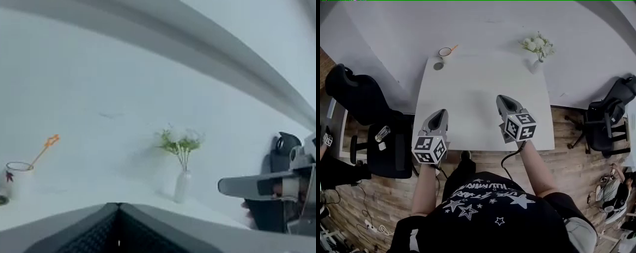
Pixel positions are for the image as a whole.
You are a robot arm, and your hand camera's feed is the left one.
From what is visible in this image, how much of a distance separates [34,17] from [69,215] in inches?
24.85

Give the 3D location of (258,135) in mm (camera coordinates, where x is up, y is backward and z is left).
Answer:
(-64, -1245, -711)

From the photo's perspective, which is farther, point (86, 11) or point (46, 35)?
point (86, 11)

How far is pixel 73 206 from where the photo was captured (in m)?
0.457

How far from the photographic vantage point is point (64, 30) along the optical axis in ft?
1.619

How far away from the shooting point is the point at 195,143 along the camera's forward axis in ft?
2.129

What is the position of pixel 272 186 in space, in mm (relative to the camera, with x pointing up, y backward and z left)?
(-76, -217, -146)

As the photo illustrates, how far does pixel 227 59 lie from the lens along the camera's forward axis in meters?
0.998

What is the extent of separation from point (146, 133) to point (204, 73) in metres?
0.432

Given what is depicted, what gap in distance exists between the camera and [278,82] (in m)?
1.237

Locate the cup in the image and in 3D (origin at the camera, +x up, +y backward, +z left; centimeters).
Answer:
(17, 175), at (-13.8, -37.6, 36.0)

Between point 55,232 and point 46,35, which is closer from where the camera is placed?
point 55,232

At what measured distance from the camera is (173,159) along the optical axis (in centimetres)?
79.2

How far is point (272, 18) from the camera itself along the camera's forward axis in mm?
1067

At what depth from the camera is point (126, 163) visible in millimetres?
659

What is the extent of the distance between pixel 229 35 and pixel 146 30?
1.245ft

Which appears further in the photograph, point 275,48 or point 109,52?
point 275,48
